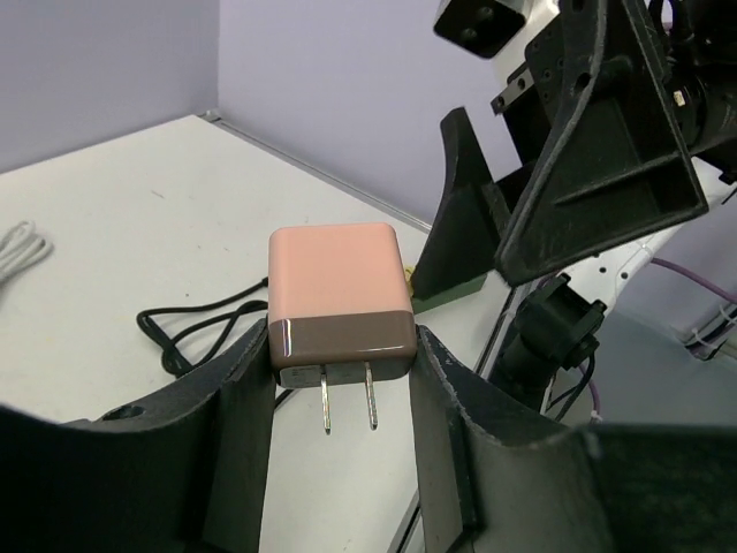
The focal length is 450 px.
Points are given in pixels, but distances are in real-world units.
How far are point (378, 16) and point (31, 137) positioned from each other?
55.2 cm

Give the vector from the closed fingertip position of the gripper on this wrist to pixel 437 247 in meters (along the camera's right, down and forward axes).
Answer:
(0.046, -0.036, 0.108)

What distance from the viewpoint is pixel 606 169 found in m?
0.174

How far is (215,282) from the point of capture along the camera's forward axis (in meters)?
0.582

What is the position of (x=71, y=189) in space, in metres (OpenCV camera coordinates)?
(-0.428, -0.130, 0.647)

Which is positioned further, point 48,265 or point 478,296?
point 478,296

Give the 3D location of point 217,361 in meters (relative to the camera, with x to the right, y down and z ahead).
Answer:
(-0.035, 0.019, 0.106)

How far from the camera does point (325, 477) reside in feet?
1.419

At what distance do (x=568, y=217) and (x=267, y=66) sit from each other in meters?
0.829

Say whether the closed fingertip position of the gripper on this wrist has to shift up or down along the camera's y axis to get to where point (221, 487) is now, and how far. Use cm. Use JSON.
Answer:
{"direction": "down", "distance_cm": 2.0}

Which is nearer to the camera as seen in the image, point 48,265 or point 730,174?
point 730,174

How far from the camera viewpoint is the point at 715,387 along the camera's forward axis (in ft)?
2.198

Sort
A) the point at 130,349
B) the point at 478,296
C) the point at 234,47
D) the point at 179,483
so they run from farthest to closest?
1. the point at 234,47
2. the point at 478,296
3. the point at 130,349
4. the point at 179,483

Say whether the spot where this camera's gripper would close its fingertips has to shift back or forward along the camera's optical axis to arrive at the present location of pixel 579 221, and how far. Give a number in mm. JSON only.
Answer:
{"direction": "forward", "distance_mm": 20}

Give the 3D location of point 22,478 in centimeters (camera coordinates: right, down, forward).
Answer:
(-3.0, 1.7, 3.9)

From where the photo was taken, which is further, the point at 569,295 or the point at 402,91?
the point at 402,91

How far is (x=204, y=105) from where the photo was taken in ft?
3.031

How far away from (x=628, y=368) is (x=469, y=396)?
68.1 centimetres

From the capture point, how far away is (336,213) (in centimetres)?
76.6

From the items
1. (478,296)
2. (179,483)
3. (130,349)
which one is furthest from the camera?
(478,296)

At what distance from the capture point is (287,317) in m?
0.123

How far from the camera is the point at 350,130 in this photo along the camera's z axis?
0.844m

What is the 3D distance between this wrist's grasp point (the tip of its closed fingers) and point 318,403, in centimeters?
36.2

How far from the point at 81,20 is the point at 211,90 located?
0.998 feet

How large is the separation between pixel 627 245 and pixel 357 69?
53.4cm

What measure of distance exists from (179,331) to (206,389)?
0.466m

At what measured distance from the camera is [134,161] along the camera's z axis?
0.732 metres
